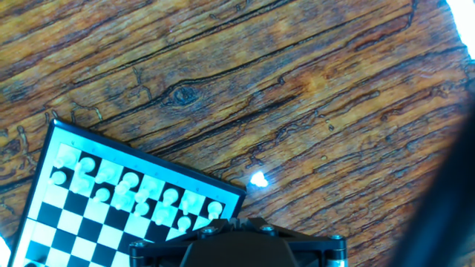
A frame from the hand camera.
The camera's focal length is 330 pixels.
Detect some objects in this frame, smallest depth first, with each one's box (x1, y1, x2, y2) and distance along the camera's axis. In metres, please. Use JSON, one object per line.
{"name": "white chess piece", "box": [134, 181, 157, 203], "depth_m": 0.328}
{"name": "white chess piece", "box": [95, 168, 115, 184], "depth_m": 0.331}
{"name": "white chess piece", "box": [53, 151, 76, 168], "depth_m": 0.343}
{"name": "small white object", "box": [75, 157, 95, 173], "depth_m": 0.344}
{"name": "white chess piece", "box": [115, 172, 140, 195], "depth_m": 0.344}
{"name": "small white object", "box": [48, 171, 67, 185], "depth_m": 0.346}
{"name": "small white object", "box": [122, 172, 140, 188], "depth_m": 0.346}
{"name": "small white object", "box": [115, 196, 131, 210], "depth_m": 0.347}
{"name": "white chess piece", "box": [182, 194, 197, 215], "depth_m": 0.347}
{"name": "small white object", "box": [71, 177, 90, 194], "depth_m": 0.348}
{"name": "small white object", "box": [163, 188, 179, 207], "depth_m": 0.349}
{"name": "small white object", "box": [93, 188, 111, 202], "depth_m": 0.349}
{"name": "small white object", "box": [134, 202, 149, 217], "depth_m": 0.351}
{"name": "black and white chessboard", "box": [9, 120, 245, 267], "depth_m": 0.353}
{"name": "small white object", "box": [207, 201, 223, 220], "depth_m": 0.353}
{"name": "small white object", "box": [154, 208, 169, 225], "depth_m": 0.355}
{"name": "small white object", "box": [177, 216, 191, 232], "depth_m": 0.357}

